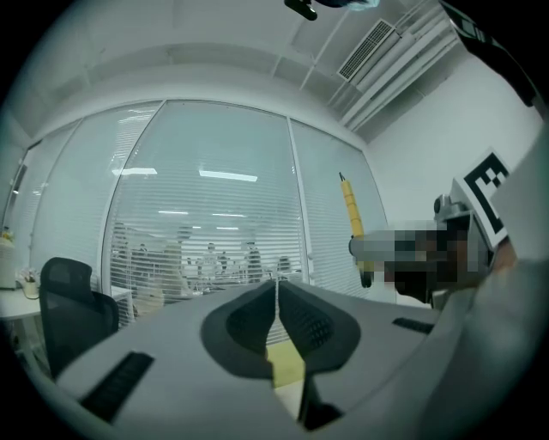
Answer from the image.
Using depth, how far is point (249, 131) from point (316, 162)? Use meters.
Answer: approximately 0.530m
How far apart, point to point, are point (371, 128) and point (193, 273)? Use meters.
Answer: approximately 2.490m
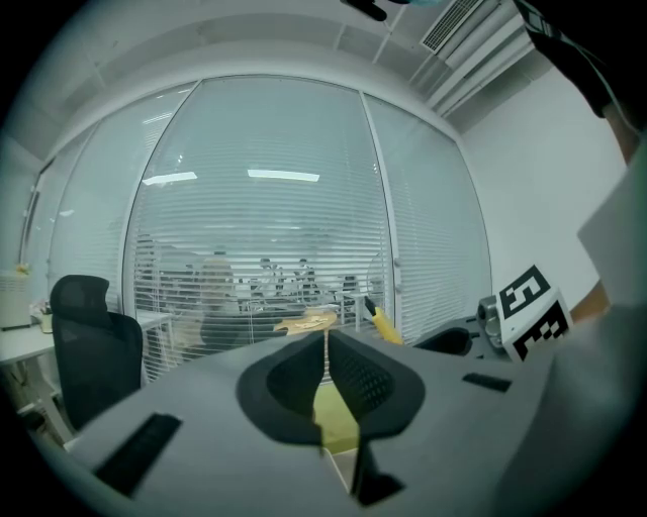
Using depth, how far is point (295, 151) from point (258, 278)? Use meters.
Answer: approximately 0.502m
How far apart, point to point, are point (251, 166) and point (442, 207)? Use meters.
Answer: approximately 0.973m
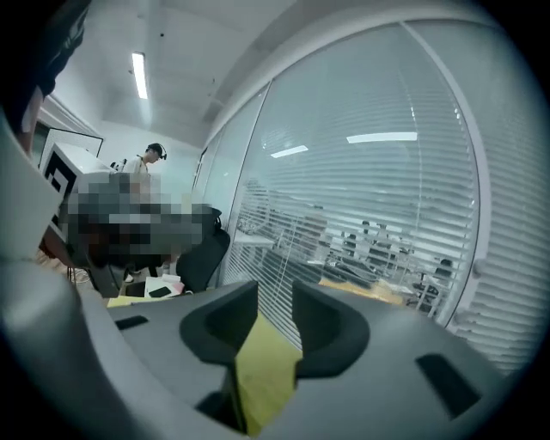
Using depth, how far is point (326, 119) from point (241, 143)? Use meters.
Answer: approximately 0.714m
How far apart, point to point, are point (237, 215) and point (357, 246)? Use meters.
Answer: approximately 0.668m
